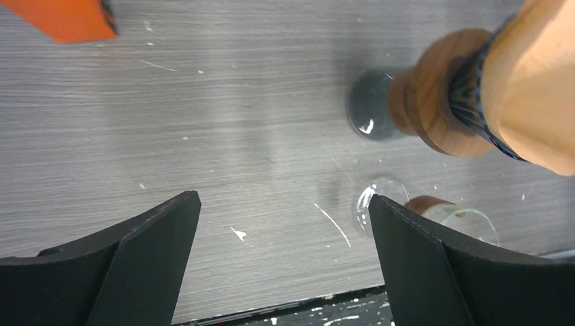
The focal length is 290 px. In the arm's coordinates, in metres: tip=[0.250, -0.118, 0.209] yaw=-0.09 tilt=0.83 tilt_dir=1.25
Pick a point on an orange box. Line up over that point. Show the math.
Orange box: at (74, 20)
Where the gripper would land: (244, 168)
Gap right in the image ≈ -0.142 m
Gap up in the image ≈ 0.129 m
Image right, in the arm's axes = (cos(yaw), sin(yaw)) = (cos(-0.09), sin(-0.09)) = (0.996, -0.090)
Image up, in the arm's axes = (-sin(yaw), cos(yaw)) = (0.090, 0.996)
Move = gap right * image right + gap up * image up = -0.142 * (0.996, -0.090) + 0.129 * (0.090, 0.996) = (-0.130, 0.141) m
Goal = tip + move = (0.250, -0.118) + (-0.130, 0.141) = (0.120, 0.023) m
Length of the move = sqrt((-0.130)^2 + 0.141^2) = 0.192 m
Lined up before moving (within 0.02 m)? 0.192 >= 0.02, so no
